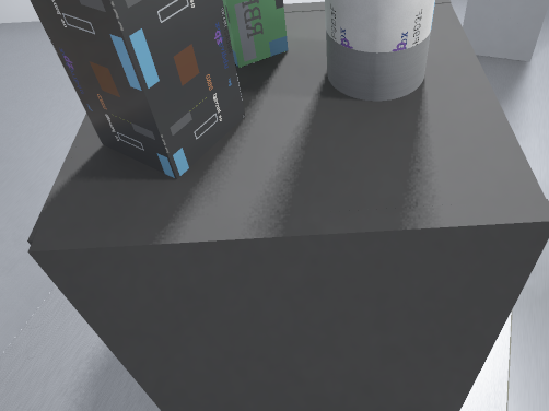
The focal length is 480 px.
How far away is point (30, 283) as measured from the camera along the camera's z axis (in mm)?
1766

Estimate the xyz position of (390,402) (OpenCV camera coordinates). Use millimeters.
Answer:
(116, 195, 473)

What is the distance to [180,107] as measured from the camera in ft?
0.941

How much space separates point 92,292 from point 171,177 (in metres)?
0.088

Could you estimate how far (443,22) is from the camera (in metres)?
0.405

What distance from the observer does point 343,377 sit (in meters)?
0.424

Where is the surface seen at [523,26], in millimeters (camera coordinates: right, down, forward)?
(1212, -872, 2201)

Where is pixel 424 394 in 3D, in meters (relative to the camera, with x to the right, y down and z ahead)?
(0.145, 0.181, 0.456)

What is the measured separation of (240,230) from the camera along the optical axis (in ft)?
0.910

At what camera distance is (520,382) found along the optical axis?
1.332m

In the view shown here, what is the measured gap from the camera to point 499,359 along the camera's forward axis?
1.746ft

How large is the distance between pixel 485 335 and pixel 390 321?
0.267 feet

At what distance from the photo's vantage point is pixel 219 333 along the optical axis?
1.183 feet

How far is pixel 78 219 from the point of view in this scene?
298mm

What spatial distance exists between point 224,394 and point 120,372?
18.6 cm
